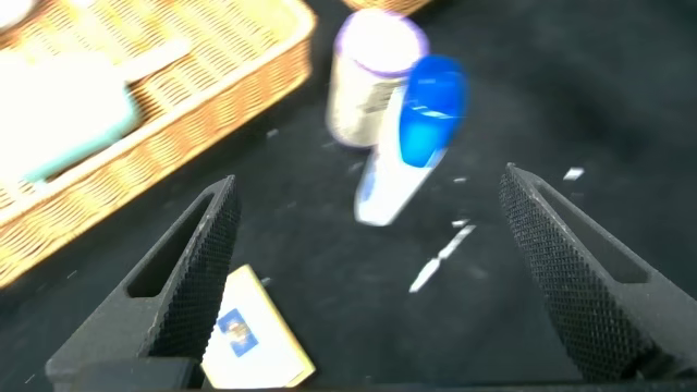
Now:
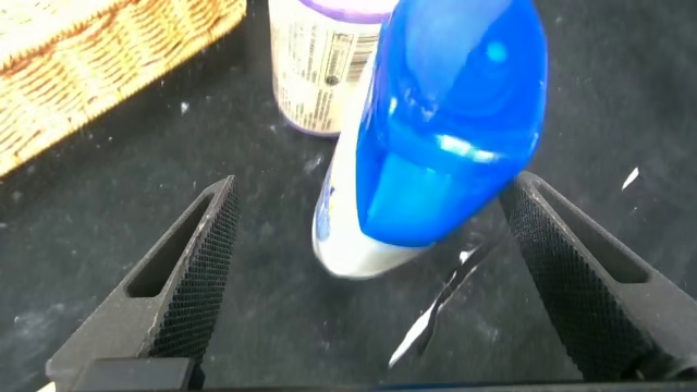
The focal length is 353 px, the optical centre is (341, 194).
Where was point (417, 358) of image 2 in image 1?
[430, 288]
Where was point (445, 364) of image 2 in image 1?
[450, 292]
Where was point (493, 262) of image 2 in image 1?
[479, 228]
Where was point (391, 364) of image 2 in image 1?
[411, 291]
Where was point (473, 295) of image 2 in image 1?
[466, 249]
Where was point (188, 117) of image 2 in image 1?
[275, 139]
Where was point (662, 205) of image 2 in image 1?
[598, 191]
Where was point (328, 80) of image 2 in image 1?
[368, 109]
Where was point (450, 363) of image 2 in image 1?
[453, 292]
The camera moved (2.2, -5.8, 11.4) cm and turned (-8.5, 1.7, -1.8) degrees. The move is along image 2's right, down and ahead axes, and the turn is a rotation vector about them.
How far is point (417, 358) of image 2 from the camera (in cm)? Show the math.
In image 1: (430, 288)
Lens distortion: small
Corrected for the turn = (430, 288) rotated by (8.5, -1.7, 1.8) degrees = (415, 236)
Disparity in y = 236 - 358 = -122 px
Pixels from centre = 236 - 194 = 42 px
Depth = (focal length * move down - pixels from centre * move ahead) / disparity = (353 * (-5.8) - 42 * 11.4) / (-122) = (-2047.4 - 478.8) / (-122) = -2526.2 / (-122) = 20.7 cm
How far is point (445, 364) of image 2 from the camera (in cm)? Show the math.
In image 1: (450, 292)
Lens distortion: small
Corrected for the turn = (450, 292) rotated by (8.5, -1.7, 1.8) degrees = (433, 240)
Disparity in y = 240 - 364 = -124 px
Pixels from centre = 240 - 194 = 46 px
Depth = (focal length * move down - pixels from centre * move ahead) / disparity = (353 * (-5.8) - 46 * 11.4) / (-124) = (-2047.4 - 524.4) / (-124) = -2571.8 / (-124) = 20.7 cm
